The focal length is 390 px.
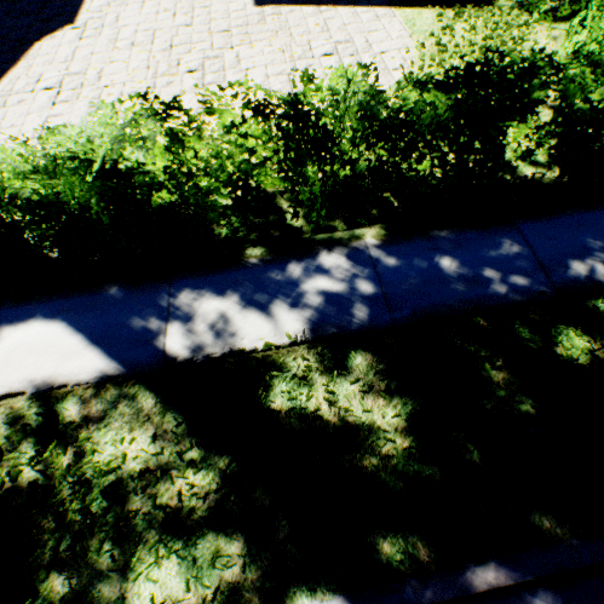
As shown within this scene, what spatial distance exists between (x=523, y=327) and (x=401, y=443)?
1.69 metres

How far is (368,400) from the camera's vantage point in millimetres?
3417

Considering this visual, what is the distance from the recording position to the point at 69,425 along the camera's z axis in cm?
357

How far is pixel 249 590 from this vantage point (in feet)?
9.18

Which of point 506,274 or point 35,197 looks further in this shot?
point 506,274

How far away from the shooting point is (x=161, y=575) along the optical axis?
291 centimetres

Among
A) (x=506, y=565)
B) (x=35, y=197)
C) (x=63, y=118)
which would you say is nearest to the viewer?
(x=506, y=565)

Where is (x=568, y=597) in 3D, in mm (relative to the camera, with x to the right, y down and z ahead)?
(1869, 2062, 2630)

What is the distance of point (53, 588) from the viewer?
295 cm

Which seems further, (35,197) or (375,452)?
(35,197)

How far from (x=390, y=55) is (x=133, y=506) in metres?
7.82

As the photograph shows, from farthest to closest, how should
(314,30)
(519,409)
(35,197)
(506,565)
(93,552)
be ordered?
(314,30) > (35,197) > (519,409) > (93,552) > (506,565)

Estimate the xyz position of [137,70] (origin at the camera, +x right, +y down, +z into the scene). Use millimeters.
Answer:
(-3005, -4284, 7291)

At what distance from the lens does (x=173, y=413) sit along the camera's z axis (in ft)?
11.6

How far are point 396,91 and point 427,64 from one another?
3.32m

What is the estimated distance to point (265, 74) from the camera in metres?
6.88

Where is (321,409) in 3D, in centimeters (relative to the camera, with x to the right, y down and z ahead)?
(18, 93, 340)

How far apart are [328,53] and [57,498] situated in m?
7.72

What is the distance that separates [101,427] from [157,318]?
1.11 meters

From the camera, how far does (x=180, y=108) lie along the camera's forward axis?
13.8 feet

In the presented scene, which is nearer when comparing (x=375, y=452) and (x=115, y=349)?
(x=375, y=452)

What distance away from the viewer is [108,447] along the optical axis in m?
3.45

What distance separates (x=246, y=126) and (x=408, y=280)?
258 centimetres
